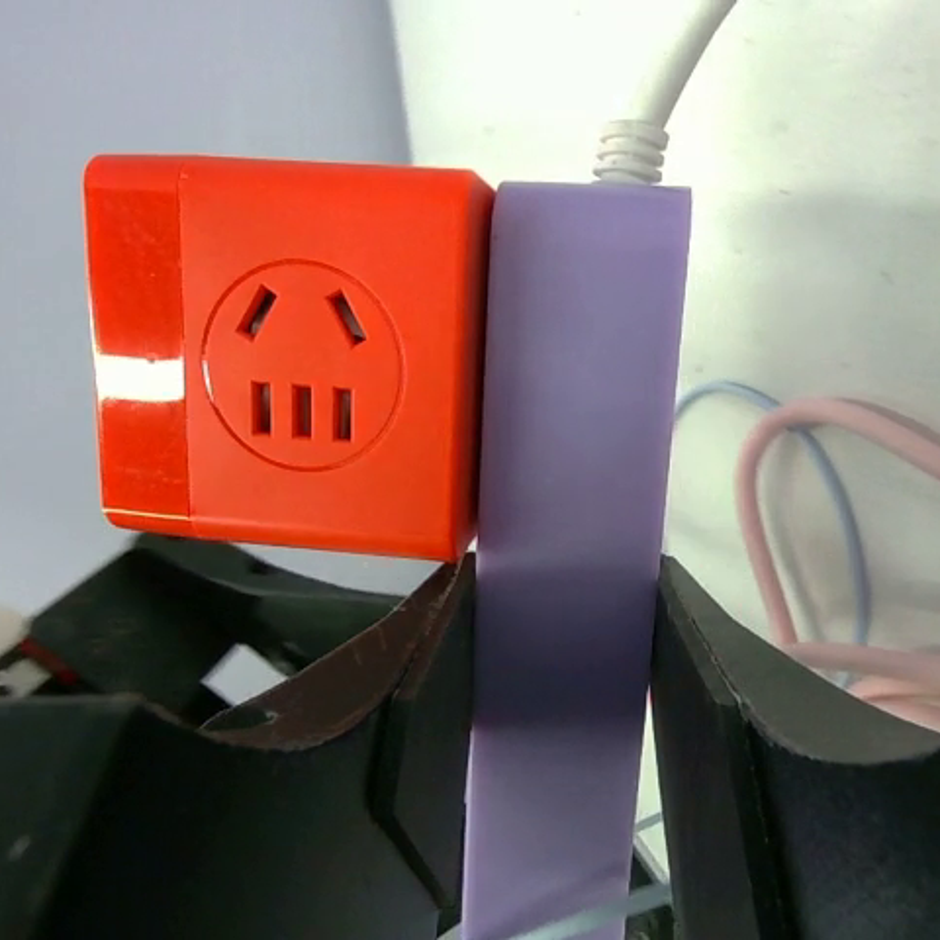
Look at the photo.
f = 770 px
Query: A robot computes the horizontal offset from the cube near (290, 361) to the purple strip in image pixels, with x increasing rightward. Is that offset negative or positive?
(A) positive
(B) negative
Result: A
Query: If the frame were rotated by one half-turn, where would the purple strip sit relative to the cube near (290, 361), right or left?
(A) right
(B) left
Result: B
